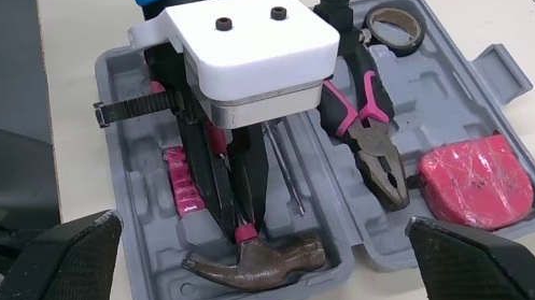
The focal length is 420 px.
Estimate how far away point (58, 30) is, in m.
0.325
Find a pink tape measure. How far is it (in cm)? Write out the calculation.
Pixel: (477, 182)
Edges: (424, 198), (527, 173)
Apparent size = √((527 - 424)² + (198 - 173)²) = 106 px
True size ≈ 6.0 cm
Distance = focal length · true size / apparent size = 420 · 6.0 / 106 = 23.8 cm
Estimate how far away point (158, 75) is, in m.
0.194
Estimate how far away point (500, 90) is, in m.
0.264
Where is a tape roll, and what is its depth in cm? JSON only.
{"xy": [394, 29], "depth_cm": 30.5}
